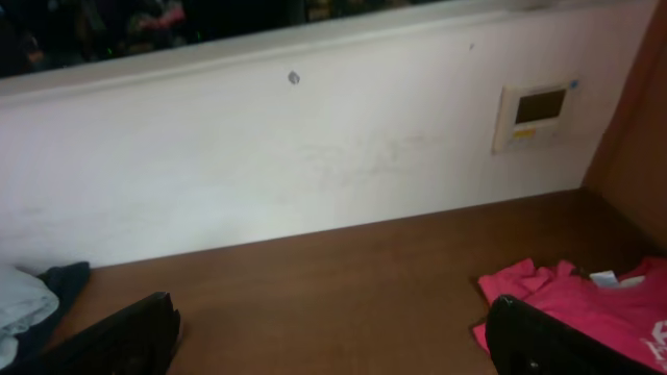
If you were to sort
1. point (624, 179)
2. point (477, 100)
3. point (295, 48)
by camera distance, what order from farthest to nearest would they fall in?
point (624, 179), point (477, 100), point (295, 48)

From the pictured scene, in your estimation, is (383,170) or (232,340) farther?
(383,170)

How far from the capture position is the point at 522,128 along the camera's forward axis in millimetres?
607

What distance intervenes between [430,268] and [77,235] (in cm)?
69.8

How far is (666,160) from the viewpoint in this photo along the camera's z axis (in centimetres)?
55.9

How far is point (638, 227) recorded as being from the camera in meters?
0.62

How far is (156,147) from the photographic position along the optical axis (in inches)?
22.85

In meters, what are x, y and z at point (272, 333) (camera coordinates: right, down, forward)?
(-0.095, 0.242, 0.551)

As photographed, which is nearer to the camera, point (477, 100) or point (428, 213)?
point (477, 100)

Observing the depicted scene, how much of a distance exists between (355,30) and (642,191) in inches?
23.26

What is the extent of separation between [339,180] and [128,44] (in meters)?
0.45

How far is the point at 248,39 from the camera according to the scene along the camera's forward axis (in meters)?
0.56

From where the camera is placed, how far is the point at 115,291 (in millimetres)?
665

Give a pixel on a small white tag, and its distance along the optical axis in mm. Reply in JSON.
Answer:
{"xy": [603, 278], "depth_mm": 539}

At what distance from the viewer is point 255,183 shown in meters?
0.65

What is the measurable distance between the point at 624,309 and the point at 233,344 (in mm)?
595

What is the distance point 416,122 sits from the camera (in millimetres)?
596

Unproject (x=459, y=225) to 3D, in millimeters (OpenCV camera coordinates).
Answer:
(261, 80, 684)
